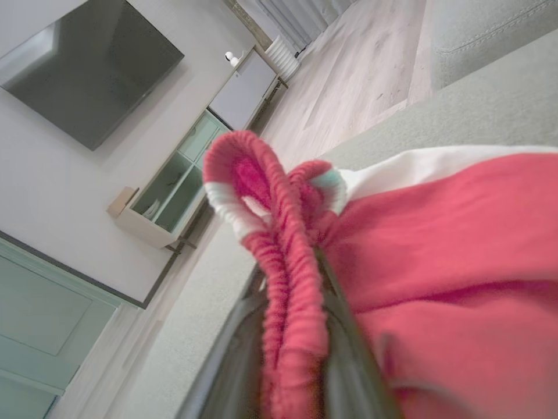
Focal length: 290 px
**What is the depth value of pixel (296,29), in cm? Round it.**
It's 360cm away.

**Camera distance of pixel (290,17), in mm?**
That's 3518mm.

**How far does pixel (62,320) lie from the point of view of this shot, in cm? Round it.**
222cm, roughly.

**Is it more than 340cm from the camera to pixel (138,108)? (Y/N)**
N

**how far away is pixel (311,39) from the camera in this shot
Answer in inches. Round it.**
It's about 142in away.

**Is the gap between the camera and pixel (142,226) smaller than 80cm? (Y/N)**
N

